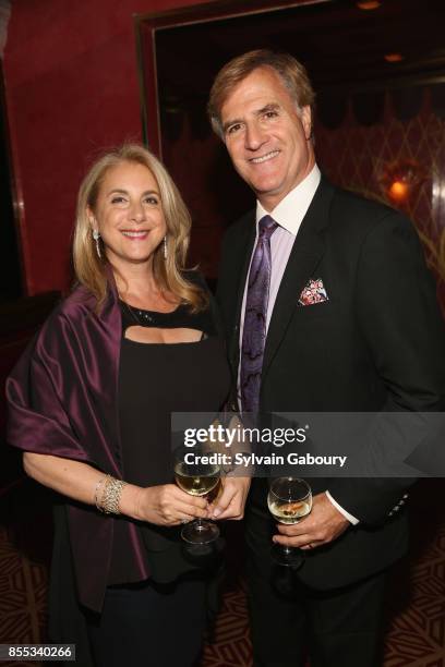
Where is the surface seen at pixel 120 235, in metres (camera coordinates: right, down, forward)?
(-0.37, -0.36, 2.02)

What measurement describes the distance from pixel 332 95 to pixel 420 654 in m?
8.50

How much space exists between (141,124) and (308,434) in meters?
2.67

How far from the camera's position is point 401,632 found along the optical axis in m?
2.81

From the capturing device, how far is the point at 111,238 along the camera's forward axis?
2.03m

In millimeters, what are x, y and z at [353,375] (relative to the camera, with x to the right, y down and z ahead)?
(411, 131, 1721)

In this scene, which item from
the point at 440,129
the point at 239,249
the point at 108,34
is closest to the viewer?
the point at 239,249

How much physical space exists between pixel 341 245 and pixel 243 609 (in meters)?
2.25

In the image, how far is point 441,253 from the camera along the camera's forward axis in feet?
29.0

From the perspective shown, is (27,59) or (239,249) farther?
(27,59)

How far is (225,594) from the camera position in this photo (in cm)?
319

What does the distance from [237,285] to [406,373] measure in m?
0.84

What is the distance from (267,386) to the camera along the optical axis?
5.94 ft

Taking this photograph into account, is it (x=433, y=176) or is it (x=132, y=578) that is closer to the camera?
(x=132, y=578)

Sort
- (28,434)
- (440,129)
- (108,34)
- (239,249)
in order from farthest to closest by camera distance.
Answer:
(440,129)
(108,34)
(239,249)
(28,434)

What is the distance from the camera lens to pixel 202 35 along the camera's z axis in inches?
241

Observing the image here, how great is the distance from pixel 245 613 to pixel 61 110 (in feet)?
11.3

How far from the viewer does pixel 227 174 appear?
9.65 m

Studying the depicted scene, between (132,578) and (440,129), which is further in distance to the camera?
(440,129)

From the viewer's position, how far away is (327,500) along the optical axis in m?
1.70

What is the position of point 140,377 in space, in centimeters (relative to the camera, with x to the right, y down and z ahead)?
(-27, 15, 183)

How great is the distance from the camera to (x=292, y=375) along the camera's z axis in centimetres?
177

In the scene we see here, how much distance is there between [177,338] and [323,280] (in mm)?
604
